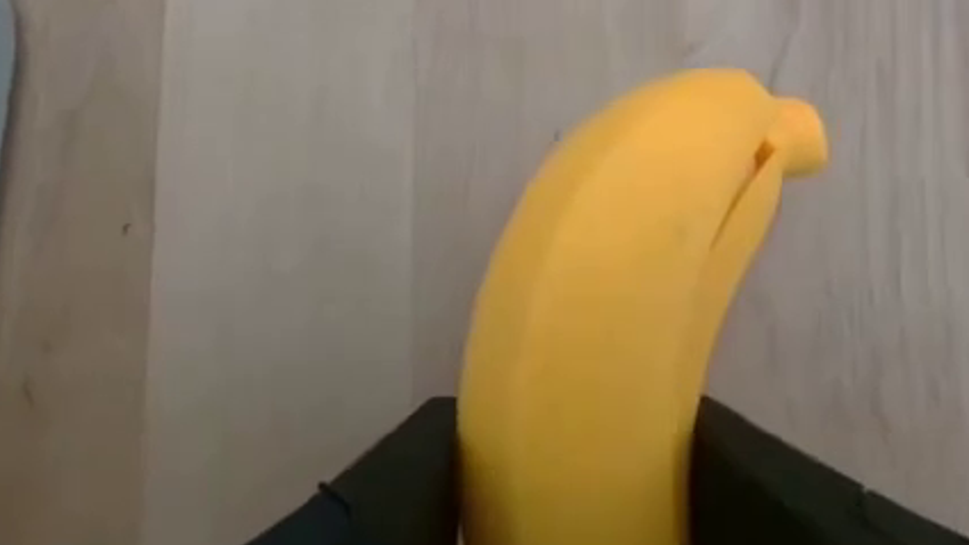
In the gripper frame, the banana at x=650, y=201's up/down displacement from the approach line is 1.4 inches up.
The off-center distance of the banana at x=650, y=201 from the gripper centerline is 0.3 inches to the right.
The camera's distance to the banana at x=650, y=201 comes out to 3.5 inches.
